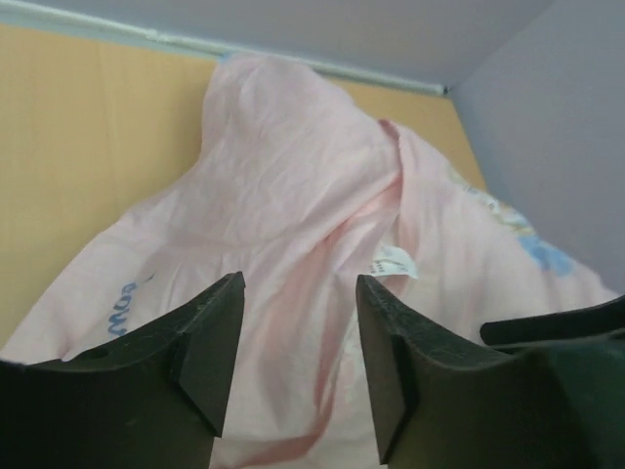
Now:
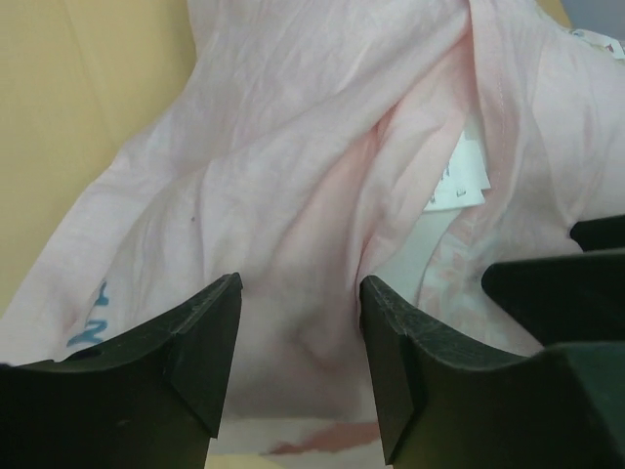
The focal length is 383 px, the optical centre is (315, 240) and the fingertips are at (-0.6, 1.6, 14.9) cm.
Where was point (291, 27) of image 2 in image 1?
[283, 156]
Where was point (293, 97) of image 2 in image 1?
[277, 206]
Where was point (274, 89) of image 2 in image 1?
[265, 197]
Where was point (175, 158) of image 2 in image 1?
[174, 226]
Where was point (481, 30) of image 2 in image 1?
[408, 185]
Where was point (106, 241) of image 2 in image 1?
[106, 284]
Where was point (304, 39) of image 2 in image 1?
[291, 167]
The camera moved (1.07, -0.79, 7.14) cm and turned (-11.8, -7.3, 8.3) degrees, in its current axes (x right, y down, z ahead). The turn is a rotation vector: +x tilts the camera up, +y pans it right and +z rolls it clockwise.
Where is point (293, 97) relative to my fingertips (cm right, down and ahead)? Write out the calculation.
In image 1: (277, 206)
Lens distortion: small
Without the rotation = (277, 206) rotated by (11.8, 7.3, -8.3) degrees = (315, 127)
Disparity in y = 127 - 97 = 30 px
Pixels from centre = 127 - 240 = -113 px
Depth = (focal length * move down - pixels from centre * move ahead) / disparity = (383 * (-0.79) - (-113) * 7.14) / 30 = (-302.57 - (-806.82)) / 30 = 504.25 / 30 = 16.8 cm
Right of the camera = (x - centre x) * depth / focal length = (293 - 315) * 16.8 / 383 = -1.0 cm
Down from the camera = (y - centre y) * depth / focal length = (97 - 240) * 16.8 / 383 = -6.3 cm
From the fingertips = (right, down, depth) - fingertips = (-1.0, -6.3, 16.8) - (-0.6, 1.6, 14.9) = (-0.4, -7.9, 1.9) cm
If I closed now, would that point be between the fingertips? no
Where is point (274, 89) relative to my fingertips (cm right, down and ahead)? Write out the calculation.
In image 1: (265, 197)
Lens distortion: small
Without the rotation = (265, 197) rotated by (11.8, 7.3, -8.3) degrees = (301, 120)
Disparity in y = 120 - 89 = 31 px
Pixels from centre = 120 - 240 = -120 px
Depth = (focal length * move down - pixels from centre * move ahead) / disparity = (383 * (-0.79) - (-120) * 7.14) / 31 = (-302.57 - (-856.8)) / 31 = 554.23 / 31 = 17.9 cm
Right of the camera = (x - centre x) * depth / focal length = (274 - 315) * 17.9 / 383 = -1.9 cm
Down from the camera = (y - centre y) * depth / focal length = (89 - 240) * 17.9 / 383 = -7.1 cm
From the fingertips = (right, down, depth) - fingertips = (-1.9, -7.1, 17.9) - (-0.6, 1.6, 14.9) = (-1.3, -8.7, 3.0) cm
If I closed now, would that point be between the fingertips? no
